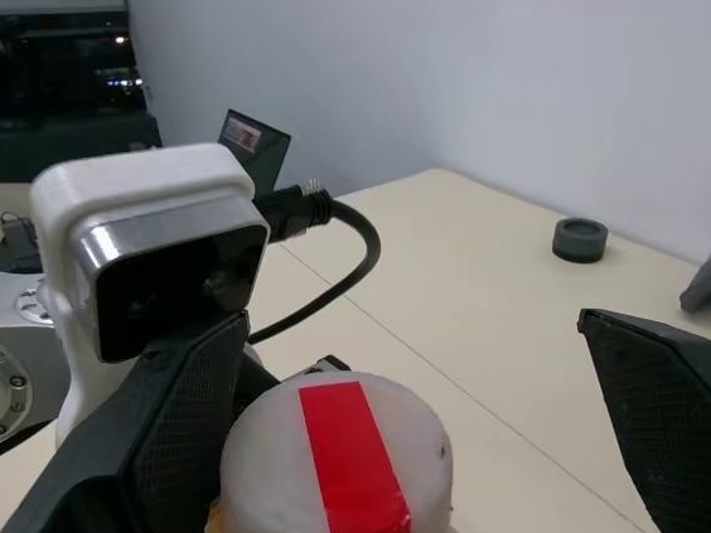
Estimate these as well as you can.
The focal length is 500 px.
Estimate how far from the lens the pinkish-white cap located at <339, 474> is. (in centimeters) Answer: 8.1 centimeters
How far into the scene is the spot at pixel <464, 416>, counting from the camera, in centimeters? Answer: 36.2 centimeters
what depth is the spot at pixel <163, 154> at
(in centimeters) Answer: 11.1 centimeters
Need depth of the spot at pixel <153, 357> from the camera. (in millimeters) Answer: 75 millimeters
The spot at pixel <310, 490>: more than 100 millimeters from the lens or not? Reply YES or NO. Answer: NO
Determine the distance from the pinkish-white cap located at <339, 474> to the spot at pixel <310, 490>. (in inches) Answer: 0.2 inches
